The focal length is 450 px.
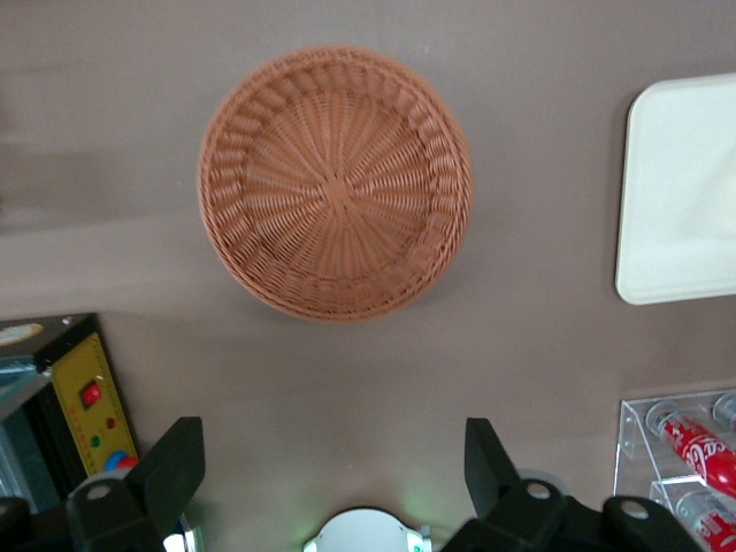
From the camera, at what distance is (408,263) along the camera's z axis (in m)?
0.536

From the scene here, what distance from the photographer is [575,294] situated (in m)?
0.582

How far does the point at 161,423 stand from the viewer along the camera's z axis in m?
0.626

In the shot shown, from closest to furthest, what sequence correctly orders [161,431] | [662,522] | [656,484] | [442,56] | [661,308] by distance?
[662,522]
[442,56]
[661,308]
[161,431]
[656,484]

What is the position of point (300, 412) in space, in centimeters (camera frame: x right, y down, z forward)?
(-9.9, 18.3, 62.6)

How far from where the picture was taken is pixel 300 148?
0.503 m

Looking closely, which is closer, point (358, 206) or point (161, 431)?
point (358, 206)

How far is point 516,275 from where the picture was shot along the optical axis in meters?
0.571

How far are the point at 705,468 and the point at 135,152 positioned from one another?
767 millimetres

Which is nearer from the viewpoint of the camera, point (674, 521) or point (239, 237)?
point (674, 521)

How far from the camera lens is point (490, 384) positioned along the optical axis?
0.622 m

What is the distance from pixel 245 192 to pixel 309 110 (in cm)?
11.8

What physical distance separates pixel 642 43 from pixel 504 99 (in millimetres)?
159

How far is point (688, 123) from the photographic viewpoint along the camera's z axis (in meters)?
0.514

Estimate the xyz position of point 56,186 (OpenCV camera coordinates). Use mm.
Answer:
(-368, -111, 518)

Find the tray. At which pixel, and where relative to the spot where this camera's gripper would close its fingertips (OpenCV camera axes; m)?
(679, 190), offset (0.387, -0.164, 0.375)

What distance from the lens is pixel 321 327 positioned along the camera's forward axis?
23.05 inches

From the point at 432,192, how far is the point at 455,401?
0.981ft
